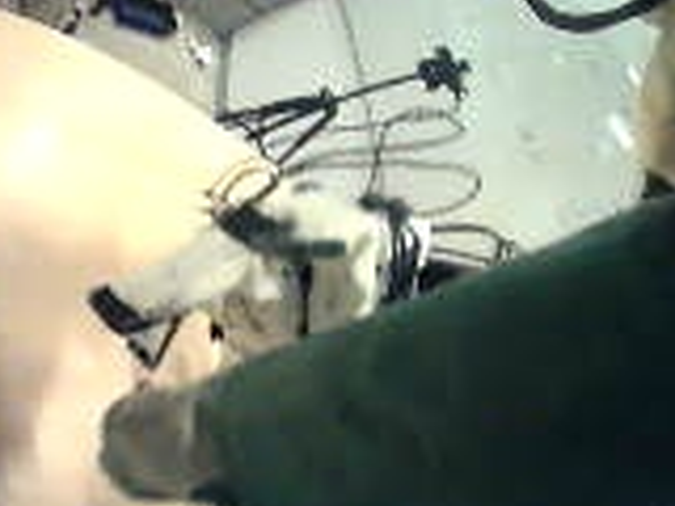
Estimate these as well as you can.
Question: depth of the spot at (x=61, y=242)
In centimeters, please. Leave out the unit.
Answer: 29.0

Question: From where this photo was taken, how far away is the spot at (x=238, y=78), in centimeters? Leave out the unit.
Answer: 186.4

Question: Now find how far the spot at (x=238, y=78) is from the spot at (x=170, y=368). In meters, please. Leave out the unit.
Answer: 1.975

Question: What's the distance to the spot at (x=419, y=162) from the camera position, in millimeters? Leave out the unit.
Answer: 1235

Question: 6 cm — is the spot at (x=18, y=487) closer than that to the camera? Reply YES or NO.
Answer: NO

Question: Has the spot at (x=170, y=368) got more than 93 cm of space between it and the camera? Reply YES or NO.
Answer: NO

